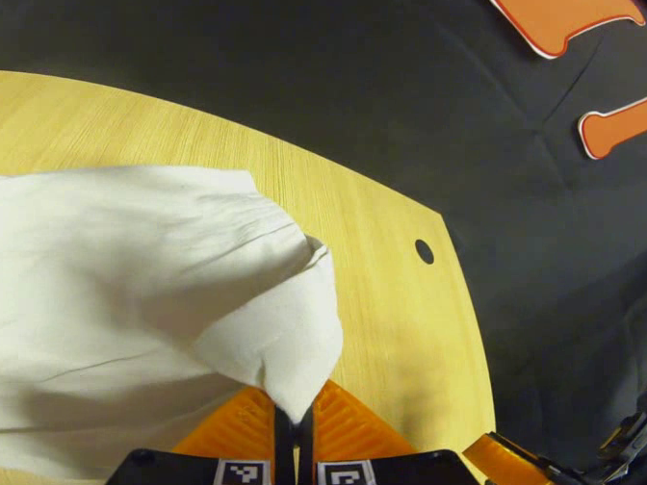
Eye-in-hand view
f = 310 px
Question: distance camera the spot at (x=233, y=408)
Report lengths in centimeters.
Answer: Its depth is about 9.9 cm.

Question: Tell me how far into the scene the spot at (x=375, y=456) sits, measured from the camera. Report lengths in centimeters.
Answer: I'd say 7.3 cm.

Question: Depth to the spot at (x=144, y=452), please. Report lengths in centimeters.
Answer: Its depth is about 5.4 cm.

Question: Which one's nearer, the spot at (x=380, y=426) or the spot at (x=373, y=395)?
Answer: The spot at (x=380, y=426) is the nearer one.

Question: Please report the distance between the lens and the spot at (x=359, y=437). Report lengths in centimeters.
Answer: Depth: 8.4 cm.

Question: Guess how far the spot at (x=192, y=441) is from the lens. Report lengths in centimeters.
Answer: I'd estimate 7.4 cm.

